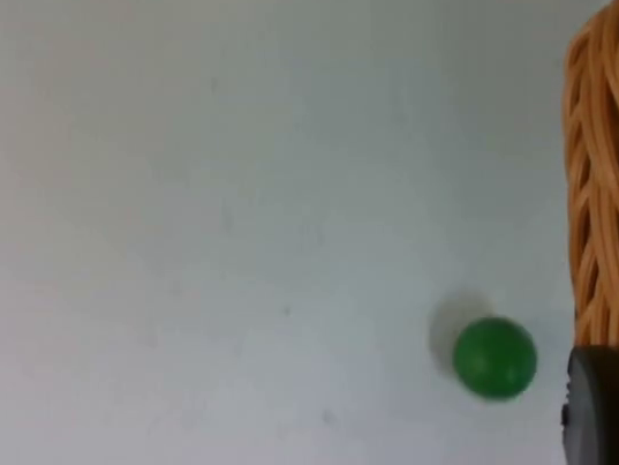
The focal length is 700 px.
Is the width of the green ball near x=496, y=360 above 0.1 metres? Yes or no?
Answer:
no
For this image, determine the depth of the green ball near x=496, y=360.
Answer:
0.362 metres
